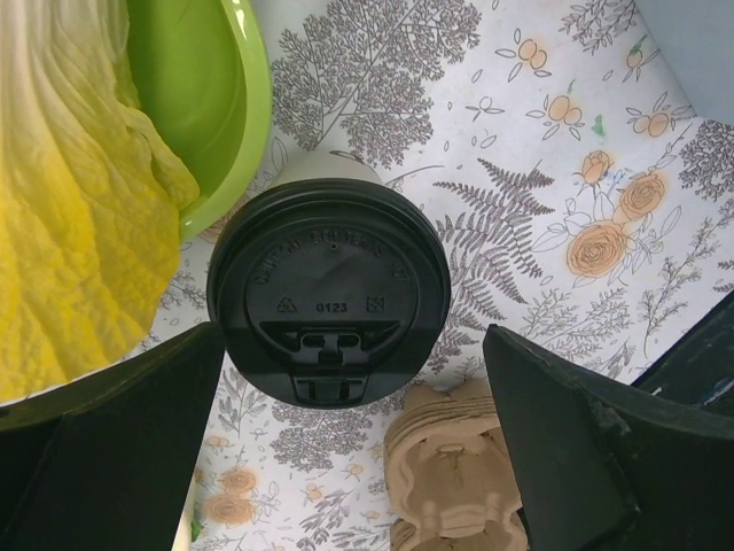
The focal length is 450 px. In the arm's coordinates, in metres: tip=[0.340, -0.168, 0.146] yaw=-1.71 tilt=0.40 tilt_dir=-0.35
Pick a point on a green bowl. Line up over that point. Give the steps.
Green bowl: at (197, 51)
Going straight down, the gripper lands at: (351, 316)
Error right in the picture ≈ -0.066 m
Error up in the picture ≈ 0.083 m
Picture right, in the arm's axes = (cos(yaw), sin(yaw)) = (cos(-1.71), sin(-1.71)) = (-0.139, -0.990)
Picture up, in the arm's axes = (-sin(yaw), cos(yaw)) = (0.990, -0.139)
Move = error right × picture right + error up × picture up = -0.066 × (-0.139, -0.990) + 0.083 × (0.990, -0.139) = (0.091, 0.054) m
New position = tip + move = (0.340, -0.168) + (0.091, 0.054) = (0.431, -0.114) m
Length of the move = √(0.091² + 0.054²) = 0.106 m
Lined up already (within 0.02 m)? 0.106 ≥ 0.02, so no
